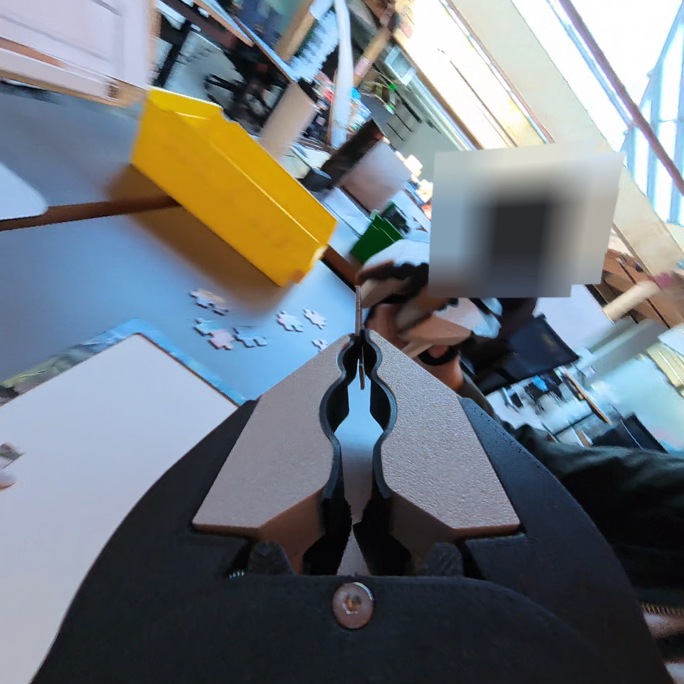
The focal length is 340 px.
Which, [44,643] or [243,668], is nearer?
[243,668]

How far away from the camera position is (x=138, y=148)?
0.512 meters

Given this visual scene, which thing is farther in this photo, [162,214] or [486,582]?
[162,214]

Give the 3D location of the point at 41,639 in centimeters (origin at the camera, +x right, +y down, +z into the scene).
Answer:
(-14.3, 14.4, 16.4)

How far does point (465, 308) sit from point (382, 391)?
15.7cm

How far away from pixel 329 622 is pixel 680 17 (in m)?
7.406

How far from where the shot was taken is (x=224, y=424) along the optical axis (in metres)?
0.089

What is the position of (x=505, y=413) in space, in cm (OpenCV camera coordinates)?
(191.5, 85.6, 380.5)

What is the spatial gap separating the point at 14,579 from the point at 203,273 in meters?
0.353

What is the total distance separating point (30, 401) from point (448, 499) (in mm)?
278

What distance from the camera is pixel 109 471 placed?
0.767 feet

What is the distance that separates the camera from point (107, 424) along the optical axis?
25.5cm

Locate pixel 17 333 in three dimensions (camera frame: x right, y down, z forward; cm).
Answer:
(-22.7, -0.3, 26.0)

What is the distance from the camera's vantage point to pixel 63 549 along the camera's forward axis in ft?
0.631

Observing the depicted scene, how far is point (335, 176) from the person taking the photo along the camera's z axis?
1.280 metres

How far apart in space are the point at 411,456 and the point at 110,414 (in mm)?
262

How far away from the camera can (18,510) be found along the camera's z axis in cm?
19.2

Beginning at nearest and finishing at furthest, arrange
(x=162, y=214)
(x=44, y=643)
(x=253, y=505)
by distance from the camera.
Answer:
(x=253, y=505) → (x=44, y=643) → (x=162, y=214)

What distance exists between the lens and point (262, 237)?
0.540 meters

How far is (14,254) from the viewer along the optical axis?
30.2cm

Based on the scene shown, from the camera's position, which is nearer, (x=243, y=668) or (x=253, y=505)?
(x=243, y=668)

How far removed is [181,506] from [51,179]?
46.6 cm

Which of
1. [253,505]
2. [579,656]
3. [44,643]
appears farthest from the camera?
[44,643]
